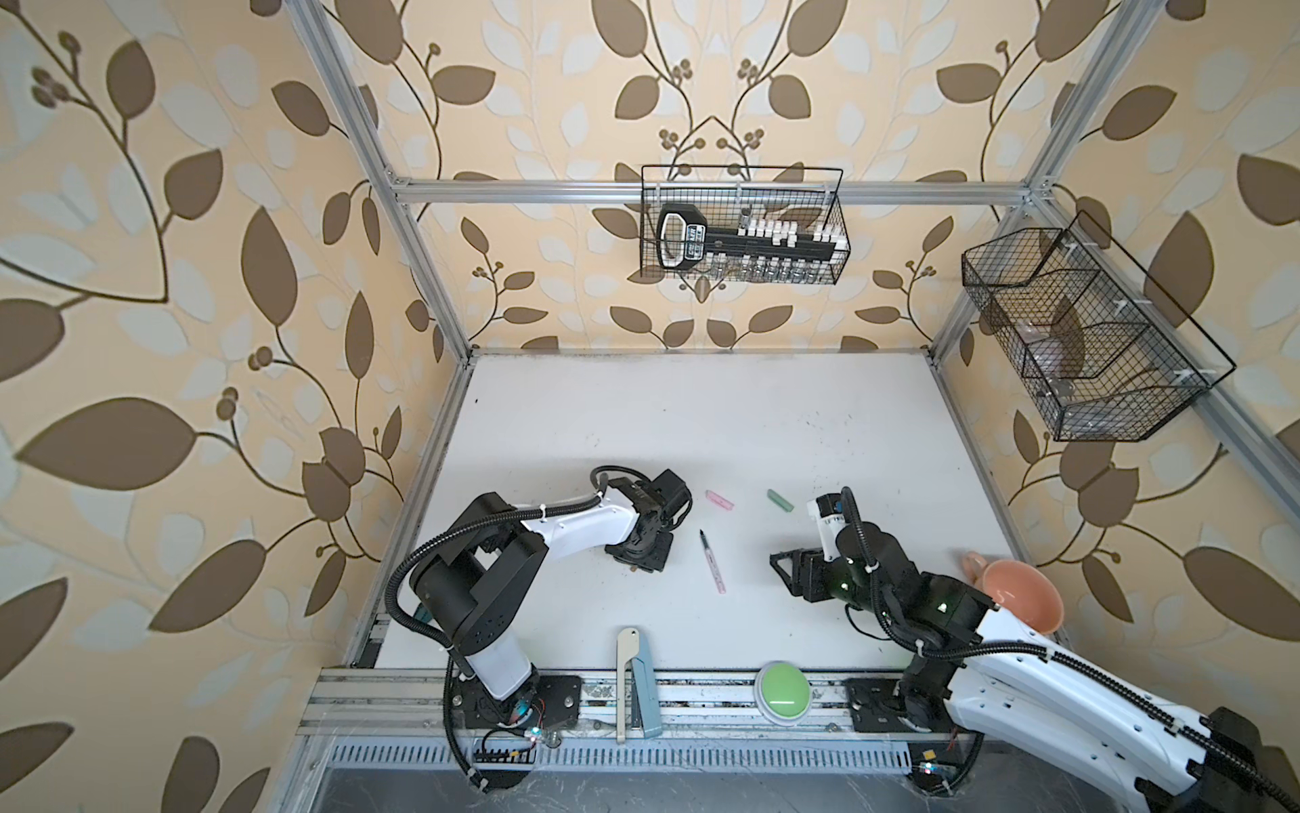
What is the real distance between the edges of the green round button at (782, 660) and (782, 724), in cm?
8.6
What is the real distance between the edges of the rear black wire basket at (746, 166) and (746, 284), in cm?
22.8
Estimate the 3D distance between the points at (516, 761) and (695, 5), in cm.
114.5
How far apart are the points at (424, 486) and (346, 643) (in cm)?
30.2
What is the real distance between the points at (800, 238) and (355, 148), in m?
0.78
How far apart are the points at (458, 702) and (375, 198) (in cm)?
87.6
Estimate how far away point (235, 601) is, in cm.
63.0
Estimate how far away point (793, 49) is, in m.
0.77
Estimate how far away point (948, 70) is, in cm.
78.5
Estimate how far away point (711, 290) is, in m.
1.12
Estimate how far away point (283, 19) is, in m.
0.71
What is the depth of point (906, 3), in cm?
72.7
